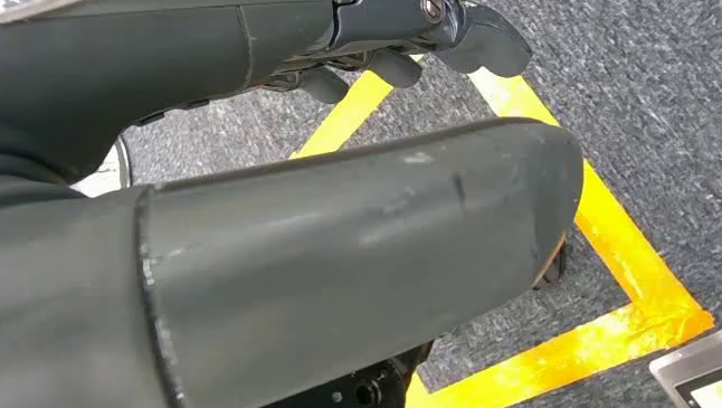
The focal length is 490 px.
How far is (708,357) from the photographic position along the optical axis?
52.7 centimetres

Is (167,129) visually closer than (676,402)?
No

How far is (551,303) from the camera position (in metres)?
0.651

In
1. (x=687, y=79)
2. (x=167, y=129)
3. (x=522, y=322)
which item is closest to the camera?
(x=687, y=79)

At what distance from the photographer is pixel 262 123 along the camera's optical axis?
1.011m

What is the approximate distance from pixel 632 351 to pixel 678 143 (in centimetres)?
26.4

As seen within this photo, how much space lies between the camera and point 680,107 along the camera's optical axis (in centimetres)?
50.8

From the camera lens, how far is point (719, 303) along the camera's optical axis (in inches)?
20.44

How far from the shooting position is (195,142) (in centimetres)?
120.1

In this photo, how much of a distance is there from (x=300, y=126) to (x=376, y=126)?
0.632ft

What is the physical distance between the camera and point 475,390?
764 mm

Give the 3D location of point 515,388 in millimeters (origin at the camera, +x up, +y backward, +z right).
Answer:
(-273, -712, 230)

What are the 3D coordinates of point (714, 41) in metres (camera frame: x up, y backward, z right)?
(0.171, -0.474, 0.373)

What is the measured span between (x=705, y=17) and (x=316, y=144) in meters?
0.634

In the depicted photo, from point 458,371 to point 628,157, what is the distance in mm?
430

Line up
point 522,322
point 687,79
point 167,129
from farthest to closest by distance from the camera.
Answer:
point 167,129
point 522,322
point 687,79

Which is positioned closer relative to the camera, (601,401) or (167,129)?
(601,401)

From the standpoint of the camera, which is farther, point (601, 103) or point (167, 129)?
point (167, 129)

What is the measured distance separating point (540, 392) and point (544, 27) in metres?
0.505

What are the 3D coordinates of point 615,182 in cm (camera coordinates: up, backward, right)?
(2.6, -57.0, 31.2)

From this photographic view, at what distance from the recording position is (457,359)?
0.782 meters

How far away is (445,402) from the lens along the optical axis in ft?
2.661

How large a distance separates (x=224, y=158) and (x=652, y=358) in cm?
92.0
